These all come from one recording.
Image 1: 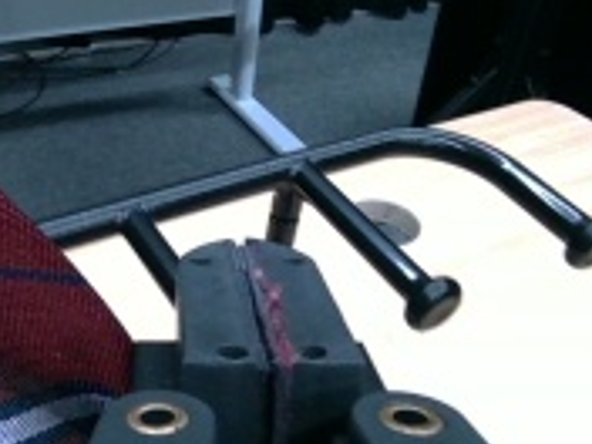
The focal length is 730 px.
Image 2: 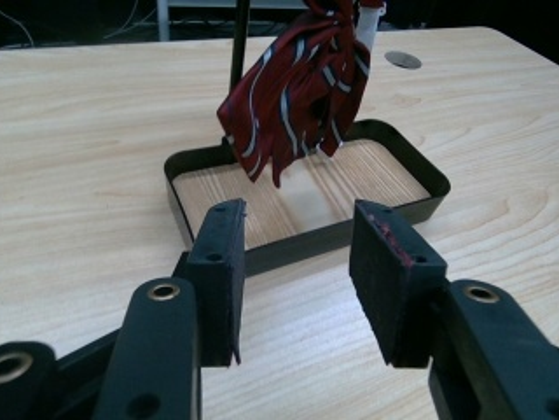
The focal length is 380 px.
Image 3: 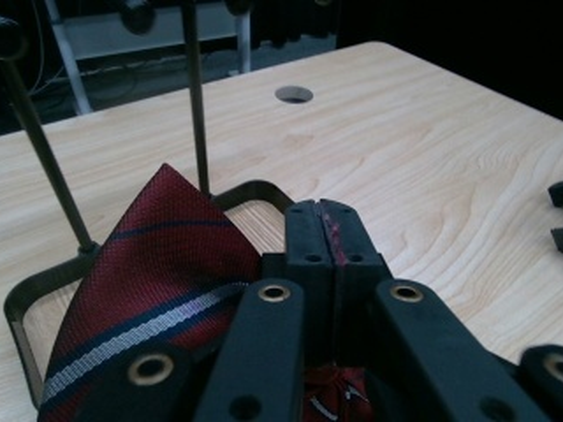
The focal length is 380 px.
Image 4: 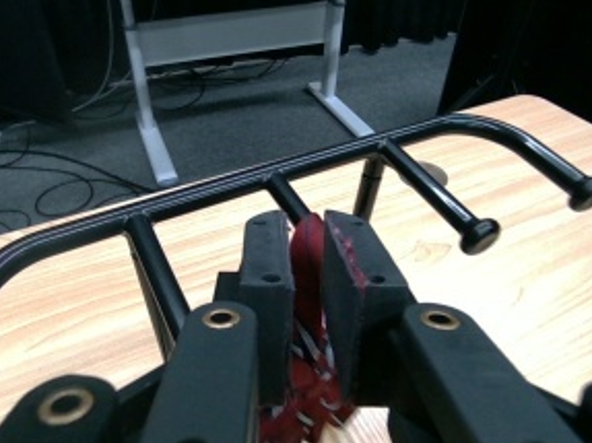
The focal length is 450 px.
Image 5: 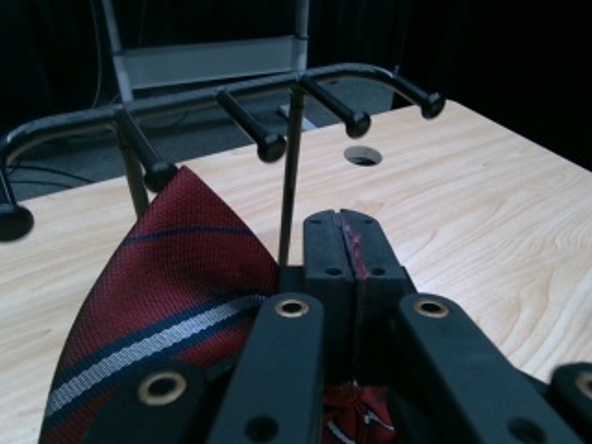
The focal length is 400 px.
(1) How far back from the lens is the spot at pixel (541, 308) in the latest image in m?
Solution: 0.34
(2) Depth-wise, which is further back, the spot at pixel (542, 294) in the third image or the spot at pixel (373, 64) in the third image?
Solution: spot at pixel (373, 64) in the third image
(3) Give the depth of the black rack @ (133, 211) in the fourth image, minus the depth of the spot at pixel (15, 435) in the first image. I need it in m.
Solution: 0.04
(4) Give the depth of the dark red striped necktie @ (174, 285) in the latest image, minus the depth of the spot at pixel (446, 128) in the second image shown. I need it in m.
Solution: -0.31
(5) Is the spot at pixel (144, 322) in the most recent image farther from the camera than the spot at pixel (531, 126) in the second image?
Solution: No
